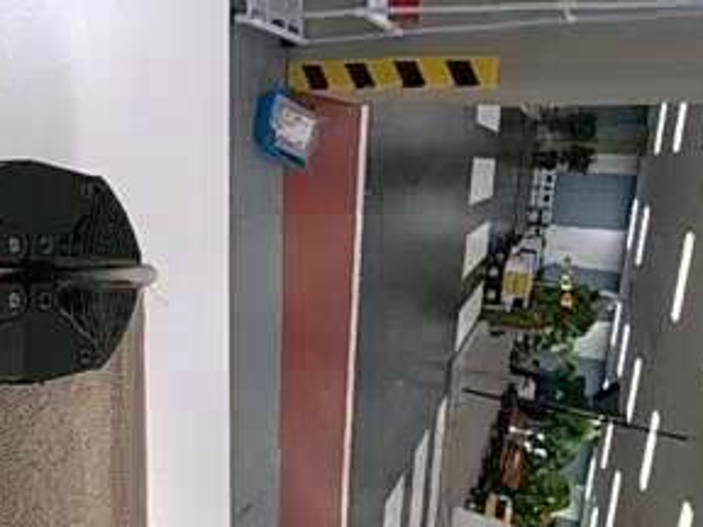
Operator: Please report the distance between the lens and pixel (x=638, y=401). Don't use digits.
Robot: nine hundred forty-six centimetres
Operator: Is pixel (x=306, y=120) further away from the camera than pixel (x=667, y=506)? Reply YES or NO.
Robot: NO
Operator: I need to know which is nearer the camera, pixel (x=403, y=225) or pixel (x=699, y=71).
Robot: pixel (x=699, y=71)
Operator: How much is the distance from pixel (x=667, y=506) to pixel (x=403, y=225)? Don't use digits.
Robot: five hundred forty-six centimetres
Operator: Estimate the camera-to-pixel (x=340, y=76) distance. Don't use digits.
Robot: two hundred two centimetres
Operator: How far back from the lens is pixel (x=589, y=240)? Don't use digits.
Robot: one thousand four hundred thirty-two centimetres
